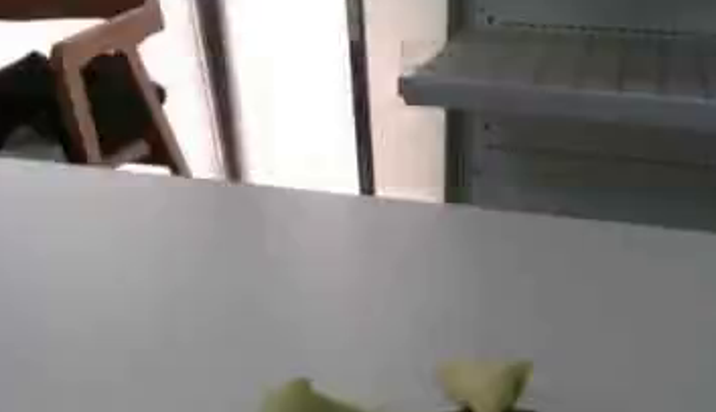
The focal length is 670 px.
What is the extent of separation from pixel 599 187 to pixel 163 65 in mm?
1209

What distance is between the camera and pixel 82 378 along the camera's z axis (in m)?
0.287

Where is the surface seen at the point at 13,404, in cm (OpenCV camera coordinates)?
(-13.1, 7.7, 27.6)

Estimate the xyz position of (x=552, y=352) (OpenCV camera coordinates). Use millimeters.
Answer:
(83, 62, 273)

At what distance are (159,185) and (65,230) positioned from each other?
0.072 meters

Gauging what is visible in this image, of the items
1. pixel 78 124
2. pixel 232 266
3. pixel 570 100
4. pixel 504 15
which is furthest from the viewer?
pixel 78 124

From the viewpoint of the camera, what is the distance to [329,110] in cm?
172.7

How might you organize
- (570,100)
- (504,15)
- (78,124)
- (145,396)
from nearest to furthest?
(145,396), (570,100), (504,15), (78,124)

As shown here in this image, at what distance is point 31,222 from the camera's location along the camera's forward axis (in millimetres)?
438

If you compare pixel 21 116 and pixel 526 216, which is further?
pixel 21 116

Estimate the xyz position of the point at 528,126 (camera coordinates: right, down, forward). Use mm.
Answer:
(328, -151, 1274)

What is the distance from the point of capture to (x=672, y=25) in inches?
44.43

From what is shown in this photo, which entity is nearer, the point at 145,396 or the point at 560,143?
the point at 145,396

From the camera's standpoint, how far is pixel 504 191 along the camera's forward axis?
1.351 m

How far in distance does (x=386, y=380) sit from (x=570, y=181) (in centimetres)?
110.2

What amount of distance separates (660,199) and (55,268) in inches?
43.98

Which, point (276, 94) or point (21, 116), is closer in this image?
point (21, 116)

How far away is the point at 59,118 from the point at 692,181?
4.146 ft

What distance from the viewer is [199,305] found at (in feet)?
1.089

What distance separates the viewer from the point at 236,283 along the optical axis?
0.350m

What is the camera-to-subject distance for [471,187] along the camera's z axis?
1.374m

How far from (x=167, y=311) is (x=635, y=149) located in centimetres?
107.5

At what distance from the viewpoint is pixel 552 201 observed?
51.74 inches
